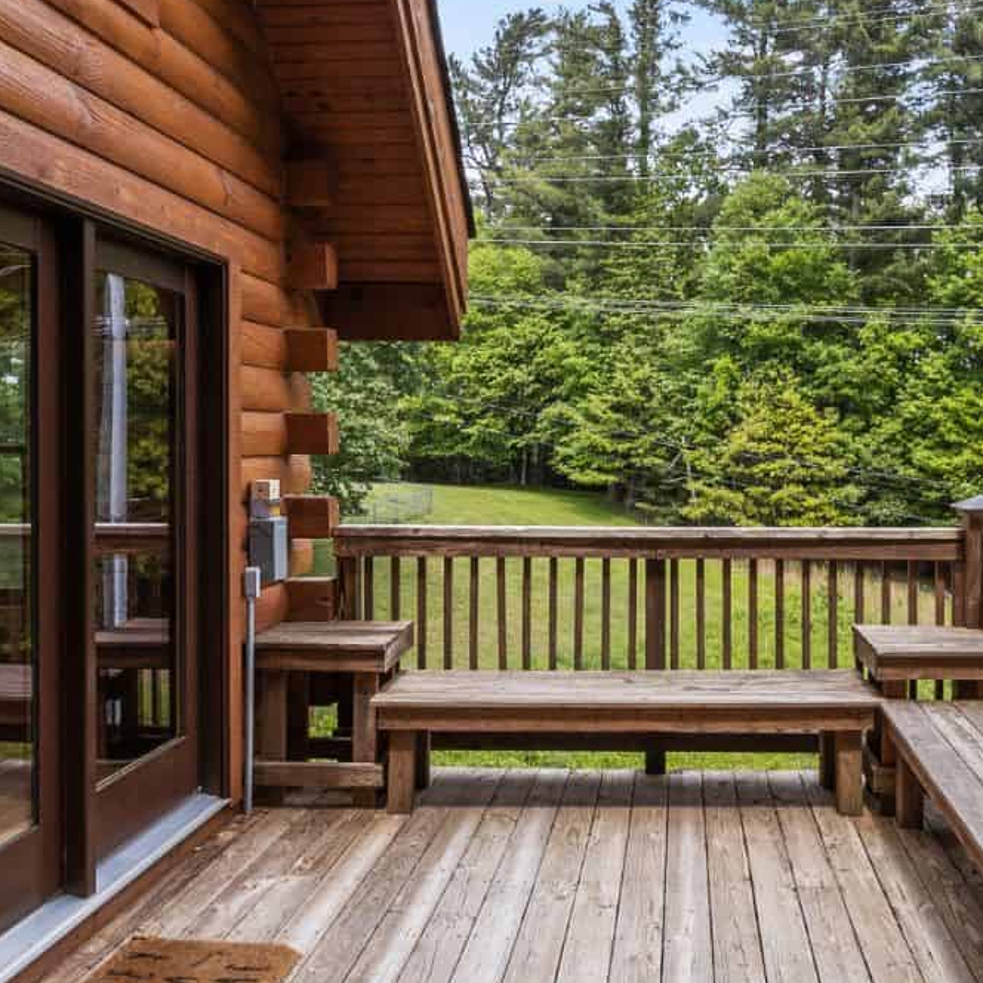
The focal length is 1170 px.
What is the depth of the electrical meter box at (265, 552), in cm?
402.3
